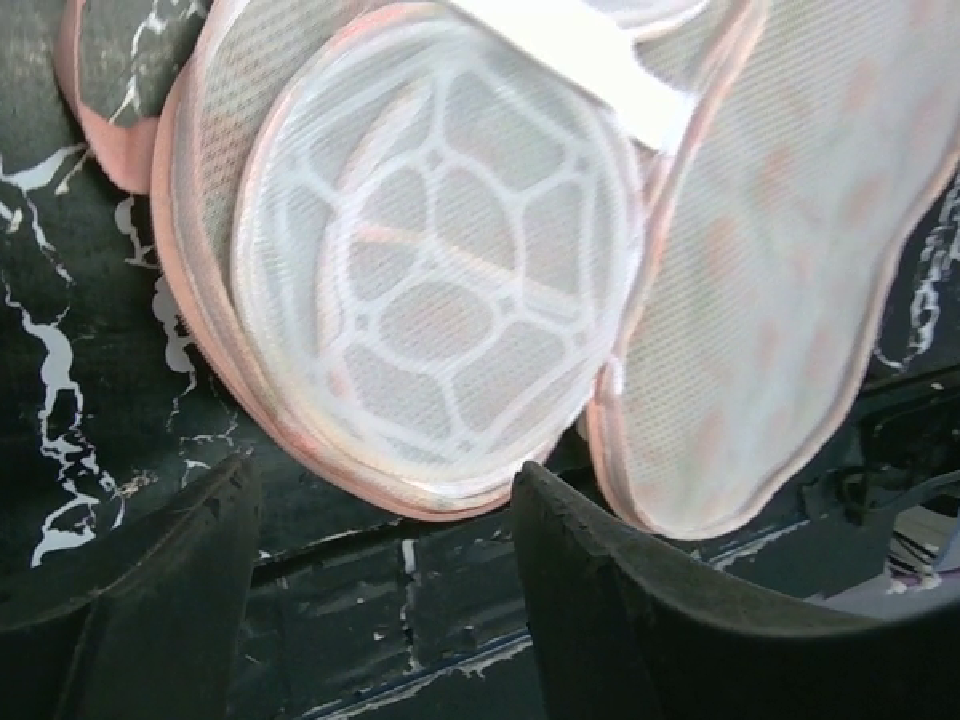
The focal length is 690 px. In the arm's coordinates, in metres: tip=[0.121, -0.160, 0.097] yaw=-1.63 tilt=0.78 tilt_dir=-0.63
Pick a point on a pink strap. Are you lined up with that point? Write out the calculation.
Pink strap: at (120, 144)
Spot straight below the gripper: (301, 415)
Gap right in the image ≈ -0.038 m
Gap up in the image ≈ 0.072 m
Image right, in the arm's axes = (cos(yaw), sin(yaw)) = (cos(-1.63), sin(-1.63)) = (-0.059, -0.998)
Image up, in the arm's axes = (-sin(yaw), cos(yaw)) = (0.998, -0.059)
Move = gap right * image right + gap up * image up = -0.038 * (-0.059, -0.998) + 0.072 * (0.998, -0.059) = (0.074, 0.034) m
Target = tip + move = (0.121, -0.160) + (0.074, 0.034) = (0.195, -0.126) m
Length of the move = sqrt(0.074^2 + 0.034^2) = 0.081 m
Lined up (within 0.02 m)? 0.081 >= 0.02, so no
